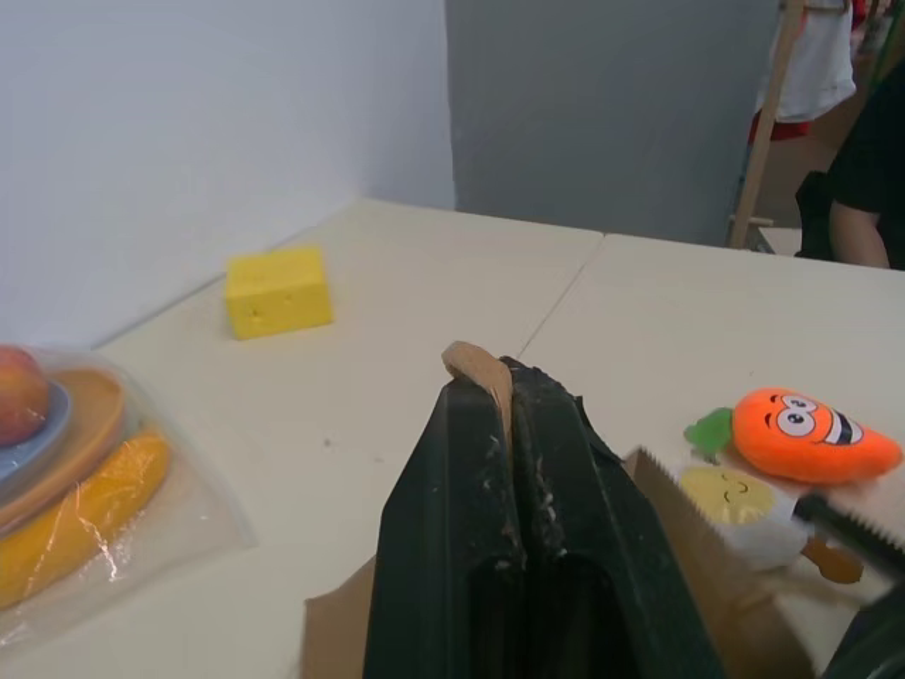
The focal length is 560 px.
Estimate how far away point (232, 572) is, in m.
0.329
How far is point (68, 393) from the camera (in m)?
0.403
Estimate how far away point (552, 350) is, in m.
0.496
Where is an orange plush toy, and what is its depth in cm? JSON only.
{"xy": [793, 437], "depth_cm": 34.1}
